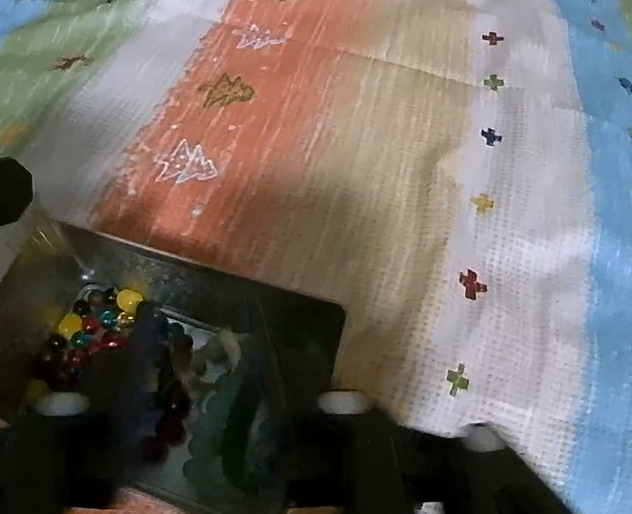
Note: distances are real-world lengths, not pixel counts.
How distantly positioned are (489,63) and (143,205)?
289 mm

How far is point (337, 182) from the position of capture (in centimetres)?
28.2

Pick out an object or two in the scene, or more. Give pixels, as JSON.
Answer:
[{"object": "green bangle", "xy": [235, 438]}]

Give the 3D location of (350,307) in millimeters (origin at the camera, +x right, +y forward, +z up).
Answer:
(19, 245, -27)

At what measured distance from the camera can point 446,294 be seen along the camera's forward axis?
250mm

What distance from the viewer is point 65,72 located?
0.311 metres

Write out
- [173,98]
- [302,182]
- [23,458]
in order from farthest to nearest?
[173,98], [302,182], [23,458]

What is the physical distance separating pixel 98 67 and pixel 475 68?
30.3cm

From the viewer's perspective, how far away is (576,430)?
21.4 centimetres

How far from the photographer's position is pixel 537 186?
288 mm

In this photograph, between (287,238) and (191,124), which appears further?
(191,124)

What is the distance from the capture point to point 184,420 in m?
0.206

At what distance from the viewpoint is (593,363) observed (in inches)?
9.22

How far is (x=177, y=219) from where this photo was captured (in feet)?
0.848

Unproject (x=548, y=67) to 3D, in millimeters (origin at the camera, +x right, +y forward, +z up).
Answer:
(209, 343, 151)

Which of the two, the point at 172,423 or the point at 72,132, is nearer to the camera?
the point at 172,423

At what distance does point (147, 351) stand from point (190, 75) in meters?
0.279

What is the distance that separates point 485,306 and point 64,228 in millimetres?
219
